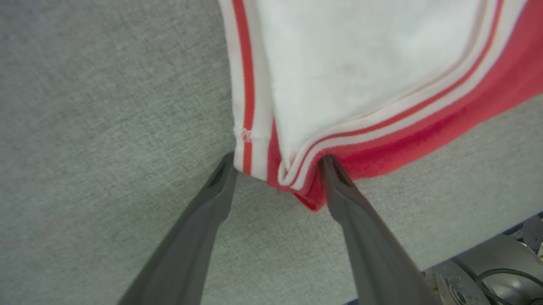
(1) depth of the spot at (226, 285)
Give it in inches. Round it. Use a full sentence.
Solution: In camera coordinates, the spot at (226, 285) has a depth of 5 in.
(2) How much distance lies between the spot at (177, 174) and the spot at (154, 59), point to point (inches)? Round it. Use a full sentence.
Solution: In the real scene, the spot at (177, 174) and the spot at (154, 59) are separated by 2 in, point to point.
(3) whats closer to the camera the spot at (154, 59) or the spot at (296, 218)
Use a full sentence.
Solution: For the spot at (154, 59) versus the spot at (296, 218), closer to the camera is the spot at (154, 59).
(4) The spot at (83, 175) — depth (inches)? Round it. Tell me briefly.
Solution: The spot at (83, 175) sits 3 in from the camera.
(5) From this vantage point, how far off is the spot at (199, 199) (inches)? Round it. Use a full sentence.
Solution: From where the picture was taken, the spot at (199, 199) is about 3 in away.
